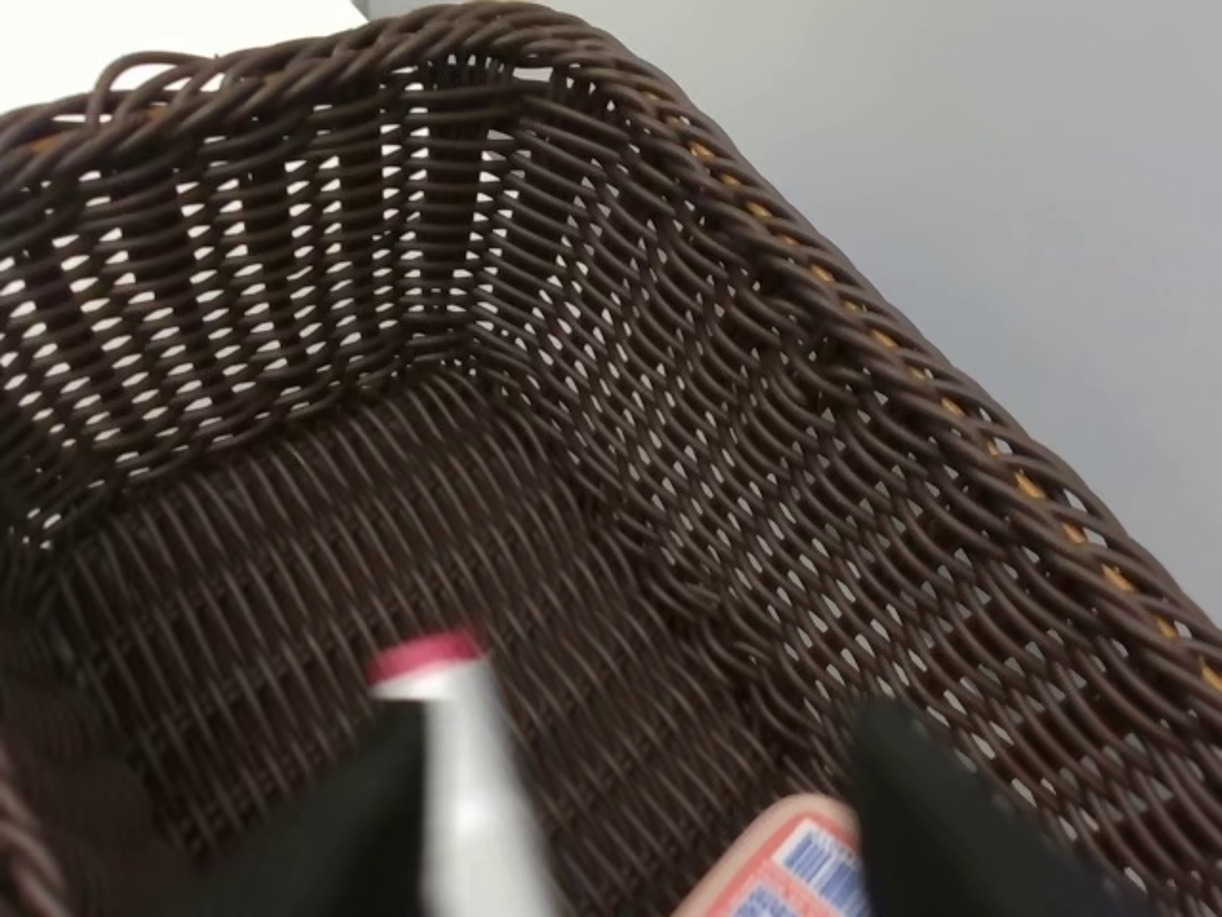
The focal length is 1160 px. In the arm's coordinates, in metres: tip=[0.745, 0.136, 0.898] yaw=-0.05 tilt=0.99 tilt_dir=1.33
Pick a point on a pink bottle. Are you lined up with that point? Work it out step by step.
Pink bottle: pixel (793, 868)
Where the gripper would land if it went straight down: below the image
Offset right in the image ≈ 0.078 m
Offset up in the image ≈ 0.022 m
Image right, in the arm's axes = (cos(yaw), sin(yaw)) = (cos(-0.05), sin(-0.05)) = (0.999, -0.050)
Image up, in the arm's axes = (-sin(yaw), cos(yaw)) = (0.050, 0.999)
Move = offset right × image right + offset up × image up = 0.078 × (0.999, -0.050) + 0.022 × (0.050, 0.999) = (0.079, 0.018) m
New position = tip + move = (0.745, 0.136) + (0.079, 0.018) = (0.824, 0.154) m
Length of the move = √(0.079² + 0.018²) = 0.081 m
Lined up (within 0.02 m)? 0.081 ≥ 0.02, so no
